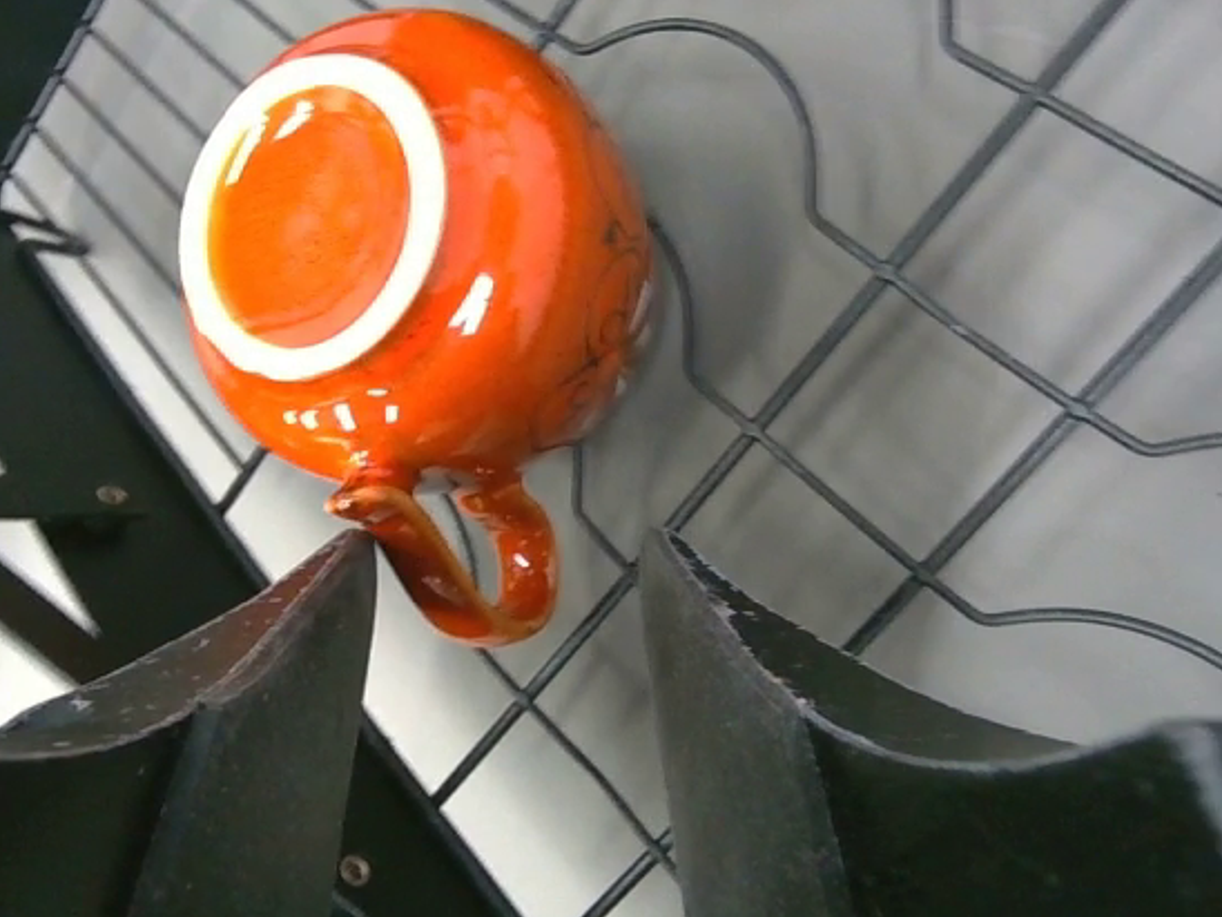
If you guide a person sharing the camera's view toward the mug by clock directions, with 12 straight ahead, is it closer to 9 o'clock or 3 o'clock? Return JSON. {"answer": "9 o'clock"}
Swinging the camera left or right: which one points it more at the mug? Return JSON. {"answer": "left"}
